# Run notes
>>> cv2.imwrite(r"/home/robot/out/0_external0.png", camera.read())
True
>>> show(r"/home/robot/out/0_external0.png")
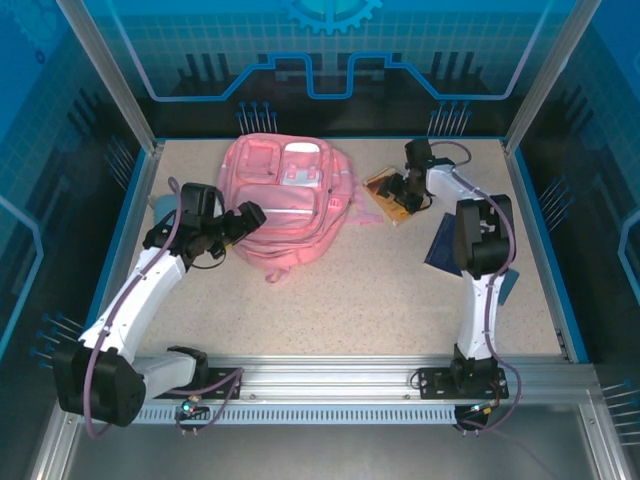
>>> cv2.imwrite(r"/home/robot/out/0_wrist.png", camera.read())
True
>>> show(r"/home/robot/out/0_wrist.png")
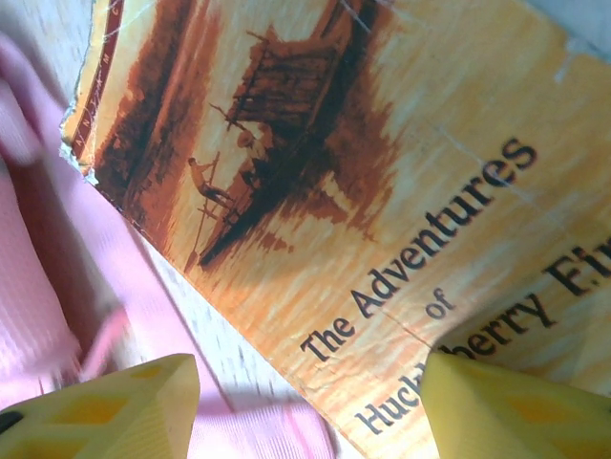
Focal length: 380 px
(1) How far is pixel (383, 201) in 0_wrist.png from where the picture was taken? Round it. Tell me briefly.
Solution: About 9 centimetres from the camera.
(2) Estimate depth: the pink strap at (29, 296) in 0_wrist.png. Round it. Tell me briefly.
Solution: Somewhere near 14 centimetres.
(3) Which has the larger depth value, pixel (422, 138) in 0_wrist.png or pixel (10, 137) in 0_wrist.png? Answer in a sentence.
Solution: I'd go with pixel (10, 137) in 0_wrist.png.
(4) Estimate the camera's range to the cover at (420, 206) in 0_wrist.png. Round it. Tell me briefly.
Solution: About 9 centimetres from the camera.
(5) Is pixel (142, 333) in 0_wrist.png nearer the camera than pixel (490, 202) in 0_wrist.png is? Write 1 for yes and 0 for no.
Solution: 0
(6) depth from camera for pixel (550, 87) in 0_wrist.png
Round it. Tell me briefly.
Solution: About 7 centimetres.
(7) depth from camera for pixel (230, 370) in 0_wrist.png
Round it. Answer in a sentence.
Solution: I'd say 15 centimetres.
